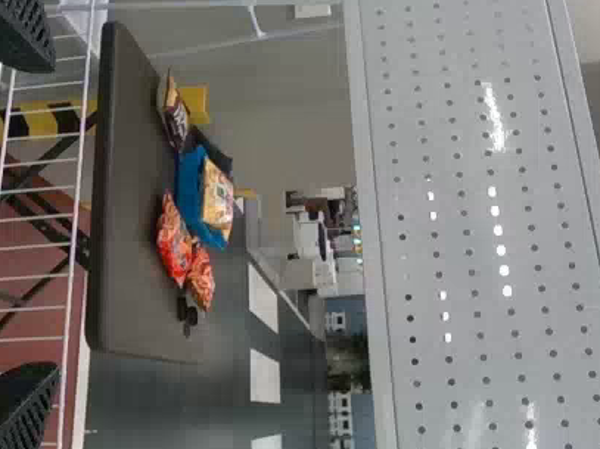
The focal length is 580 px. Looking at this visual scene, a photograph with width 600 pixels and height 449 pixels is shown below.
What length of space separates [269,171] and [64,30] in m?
0.93

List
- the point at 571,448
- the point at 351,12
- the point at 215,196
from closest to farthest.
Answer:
the point at 571,448 → the point at 351,12 → the point at 215,196

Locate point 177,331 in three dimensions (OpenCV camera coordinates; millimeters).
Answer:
(-334, 294, 1585)

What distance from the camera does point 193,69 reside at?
1881 mm

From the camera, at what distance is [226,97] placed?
185.8cm

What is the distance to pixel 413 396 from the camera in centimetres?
41.4

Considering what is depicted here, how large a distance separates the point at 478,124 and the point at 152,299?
3.644ft

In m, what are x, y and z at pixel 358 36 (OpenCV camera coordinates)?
(0.052, -0.167, 0.511)

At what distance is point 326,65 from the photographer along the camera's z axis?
1.80 m

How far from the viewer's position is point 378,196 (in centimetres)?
46.9

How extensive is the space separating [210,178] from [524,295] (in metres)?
1.31

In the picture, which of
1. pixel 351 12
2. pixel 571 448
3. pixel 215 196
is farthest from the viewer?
pixel 215 196

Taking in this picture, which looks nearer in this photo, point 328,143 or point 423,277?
point 423,277

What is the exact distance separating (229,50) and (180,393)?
2708 mm

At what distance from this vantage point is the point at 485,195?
45.9 cm

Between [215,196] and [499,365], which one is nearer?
[499,365]

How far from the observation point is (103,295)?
1.16 m

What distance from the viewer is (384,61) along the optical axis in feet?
1.64

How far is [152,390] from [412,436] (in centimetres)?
326.6

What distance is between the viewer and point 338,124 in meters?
1.99

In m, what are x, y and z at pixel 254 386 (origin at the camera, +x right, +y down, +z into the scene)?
(-0.481, 1.708, 6.128)

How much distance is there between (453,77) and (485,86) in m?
0.03

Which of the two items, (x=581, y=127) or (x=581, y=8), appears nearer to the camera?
(x=581, y=127)
